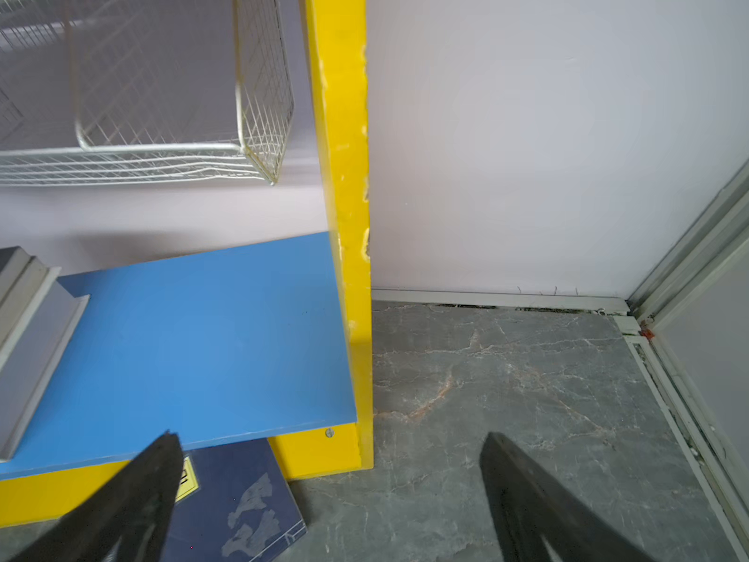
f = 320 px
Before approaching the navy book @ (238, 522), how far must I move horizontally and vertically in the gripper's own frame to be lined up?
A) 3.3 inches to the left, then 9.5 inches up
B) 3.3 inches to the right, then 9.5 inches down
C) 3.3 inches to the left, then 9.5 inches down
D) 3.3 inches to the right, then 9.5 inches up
C
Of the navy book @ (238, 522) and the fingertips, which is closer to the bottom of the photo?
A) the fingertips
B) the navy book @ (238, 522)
B
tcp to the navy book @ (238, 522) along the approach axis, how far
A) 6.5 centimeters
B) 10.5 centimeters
B
